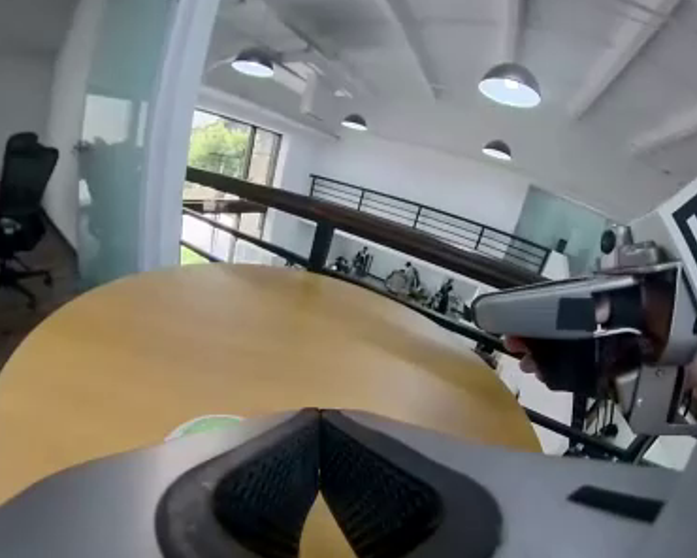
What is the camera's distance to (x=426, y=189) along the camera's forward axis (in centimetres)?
627.0

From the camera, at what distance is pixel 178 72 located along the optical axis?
850mm

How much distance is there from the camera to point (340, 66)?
15.249 feet

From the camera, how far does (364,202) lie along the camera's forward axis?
6.755 m

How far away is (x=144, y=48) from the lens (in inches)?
31.93

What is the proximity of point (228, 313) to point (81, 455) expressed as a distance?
404 mm

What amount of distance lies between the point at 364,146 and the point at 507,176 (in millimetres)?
3298

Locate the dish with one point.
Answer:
[206, 432]

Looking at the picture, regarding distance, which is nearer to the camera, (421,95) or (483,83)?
(483,83)

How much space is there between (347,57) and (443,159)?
2.948m

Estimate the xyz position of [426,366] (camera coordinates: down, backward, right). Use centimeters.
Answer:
(19.5, -61.9, 17.6)

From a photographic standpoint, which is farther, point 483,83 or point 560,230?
point 560,230

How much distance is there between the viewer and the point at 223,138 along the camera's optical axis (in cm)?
480.7

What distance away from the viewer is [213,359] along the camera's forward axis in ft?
1.491

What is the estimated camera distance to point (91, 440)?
0.789 feet

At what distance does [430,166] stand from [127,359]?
6.691m

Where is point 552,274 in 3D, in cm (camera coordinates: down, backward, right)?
(-6.6, -504.0, 400.5)

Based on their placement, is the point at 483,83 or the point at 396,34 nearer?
the point at 483,83
